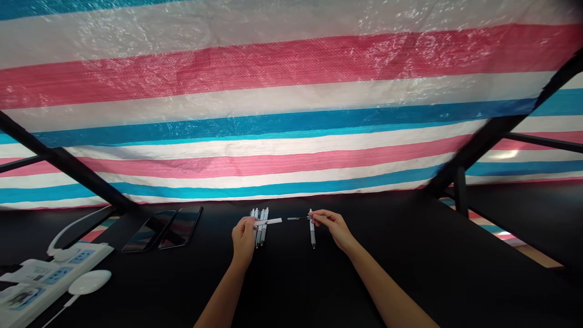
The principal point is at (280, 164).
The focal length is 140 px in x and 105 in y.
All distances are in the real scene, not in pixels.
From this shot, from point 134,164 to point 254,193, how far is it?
334 mm

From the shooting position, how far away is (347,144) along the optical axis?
1.115ft

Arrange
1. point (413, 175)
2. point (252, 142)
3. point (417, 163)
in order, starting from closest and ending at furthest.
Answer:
1. point (252, 142)
2. point (417, 163)
3. point (413, 175)

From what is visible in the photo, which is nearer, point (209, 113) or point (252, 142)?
point (209, 113)

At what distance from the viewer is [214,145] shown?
1.160ft

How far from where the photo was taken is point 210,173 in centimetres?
38.3

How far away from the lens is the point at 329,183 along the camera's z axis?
444 millimetres

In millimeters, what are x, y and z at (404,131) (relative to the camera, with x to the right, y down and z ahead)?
(291, -102, 336)

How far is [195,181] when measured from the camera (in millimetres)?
402

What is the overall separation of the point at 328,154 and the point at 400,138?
0.582 ft

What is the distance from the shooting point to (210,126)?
29.6 cm

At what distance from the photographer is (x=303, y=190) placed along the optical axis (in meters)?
0.465

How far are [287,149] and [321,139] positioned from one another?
83 millimetres

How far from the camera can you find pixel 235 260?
0.294m

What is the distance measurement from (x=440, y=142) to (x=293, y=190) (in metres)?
0.444

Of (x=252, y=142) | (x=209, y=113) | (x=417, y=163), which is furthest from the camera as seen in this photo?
(x=417, y=163)

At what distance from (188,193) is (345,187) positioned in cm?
51.0

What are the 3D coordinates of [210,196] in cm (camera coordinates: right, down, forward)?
(-23.2, 14.0, 47.8)

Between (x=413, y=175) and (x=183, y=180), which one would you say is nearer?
(x=183, y=180)

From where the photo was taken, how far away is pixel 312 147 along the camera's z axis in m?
0.341

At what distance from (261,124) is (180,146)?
0.746 feet

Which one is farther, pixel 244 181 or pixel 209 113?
pixel 244 181

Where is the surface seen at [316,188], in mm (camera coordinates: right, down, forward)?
(118, 99, 458)
